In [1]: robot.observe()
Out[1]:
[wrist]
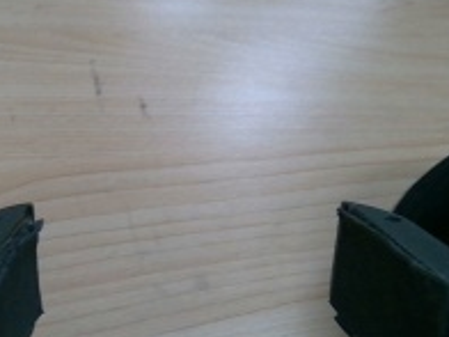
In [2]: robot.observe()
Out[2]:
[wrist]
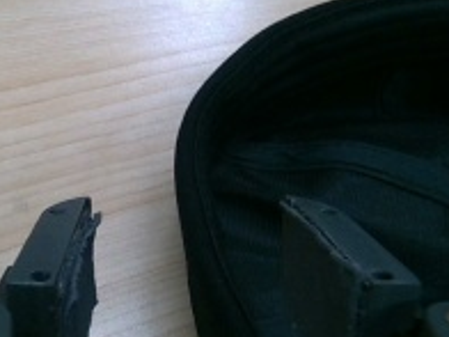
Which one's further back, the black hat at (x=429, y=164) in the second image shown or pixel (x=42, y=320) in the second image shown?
black hat at (x=429, y=164) in the second image shown
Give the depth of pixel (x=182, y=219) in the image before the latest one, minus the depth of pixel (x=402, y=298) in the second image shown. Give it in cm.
13.3
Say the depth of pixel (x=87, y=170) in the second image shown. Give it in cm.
18.7
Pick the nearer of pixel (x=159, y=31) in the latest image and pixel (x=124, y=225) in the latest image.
pixel (x=124, y=225) in the latest image
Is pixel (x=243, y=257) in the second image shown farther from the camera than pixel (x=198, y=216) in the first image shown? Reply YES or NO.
NO
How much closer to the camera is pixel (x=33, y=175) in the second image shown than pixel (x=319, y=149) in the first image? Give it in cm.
8.4
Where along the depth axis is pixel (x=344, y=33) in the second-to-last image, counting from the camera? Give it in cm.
36.2
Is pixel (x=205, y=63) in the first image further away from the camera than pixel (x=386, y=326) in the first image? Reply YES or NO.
YES
